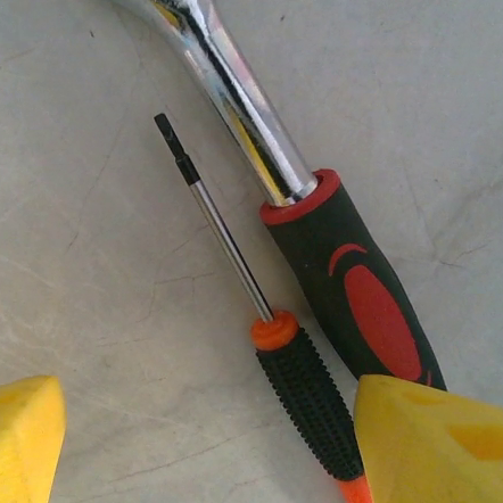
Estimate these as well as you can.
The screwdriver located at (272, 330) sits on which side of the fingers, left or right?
right

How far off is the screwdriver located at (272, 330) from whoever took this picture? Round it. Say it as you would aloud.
ten centimetres

